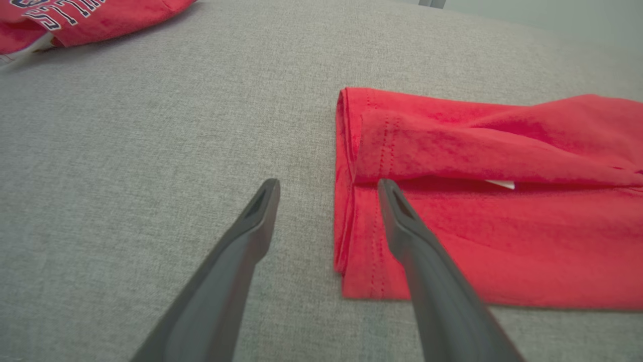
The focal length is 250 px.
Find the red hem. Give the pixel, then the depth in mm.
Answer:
(361,226), 120 mm

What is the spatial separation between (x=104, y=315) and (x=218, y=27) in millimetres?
250

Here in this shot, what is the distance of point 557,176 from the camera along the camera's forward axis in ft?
0.452

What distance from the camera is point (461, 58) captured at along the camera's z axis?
0.759 ft

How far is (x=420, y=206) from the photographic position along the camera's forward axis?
136 millimetres

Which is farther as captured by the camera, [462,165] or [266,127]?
[266,127]

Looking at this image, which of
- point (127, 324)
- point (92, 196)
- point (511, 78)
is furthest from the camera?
point (511, 78)

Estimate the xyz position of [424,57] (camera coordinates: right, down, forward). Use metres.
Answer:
(0.097, -0.108, 0.227)

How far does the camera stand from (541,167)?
0.136 m

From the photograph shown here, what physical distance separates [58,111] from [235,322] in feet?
0.665

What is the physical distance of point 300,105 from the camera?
17.6 centimetres

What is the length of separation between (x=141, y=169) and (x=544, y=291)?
226mm

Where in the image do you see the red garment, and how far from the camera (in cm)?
(75,20), 18.1 cm

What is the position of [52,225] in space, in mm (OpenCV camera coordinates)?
(-141, 28, 121)

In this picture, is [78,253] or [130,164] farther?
[130,164]

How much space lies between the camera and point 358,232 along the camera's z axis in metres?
0.119

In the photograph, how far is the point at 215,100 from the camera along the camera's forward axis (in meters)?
0.173

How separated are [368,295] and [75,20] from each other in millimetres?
289

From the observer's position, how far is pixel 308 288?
0.117 m
